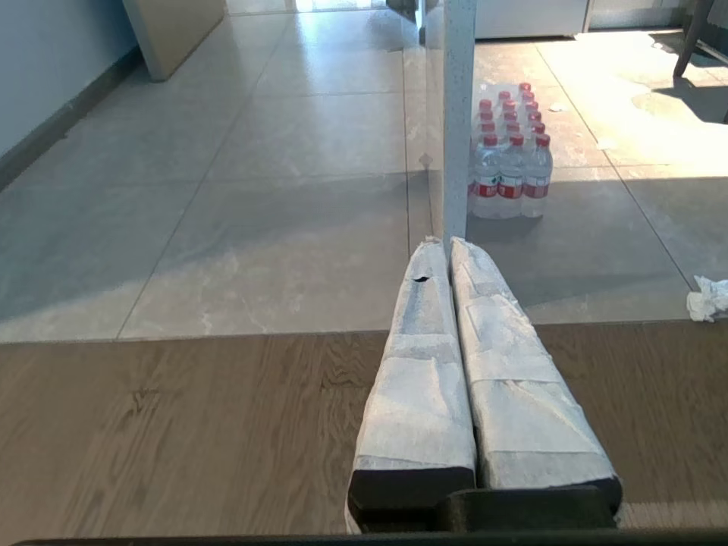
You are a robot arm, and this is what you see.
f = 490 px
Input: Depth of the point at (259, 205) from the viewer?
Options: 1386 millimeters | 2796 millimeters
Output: 1386 millimeters
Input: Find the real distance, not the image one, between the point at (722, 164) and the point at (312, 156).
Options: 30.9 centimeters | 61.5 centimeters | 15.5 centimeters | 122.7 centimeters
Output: 122.7 centimeters
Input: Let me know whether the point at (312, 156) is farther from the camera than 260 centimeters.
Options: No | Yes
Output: No
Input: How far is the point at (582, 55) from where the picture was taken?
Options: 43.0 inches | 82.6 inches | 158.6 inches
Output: 82.6 inches
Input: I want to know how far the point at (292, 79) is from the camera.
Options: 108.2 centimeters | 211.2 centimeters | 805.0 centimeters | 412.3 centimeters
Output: 211.2 centimeters
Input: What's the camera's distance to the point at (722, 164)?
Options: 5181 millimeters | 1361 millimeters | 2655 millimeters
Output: 1361 millimeters
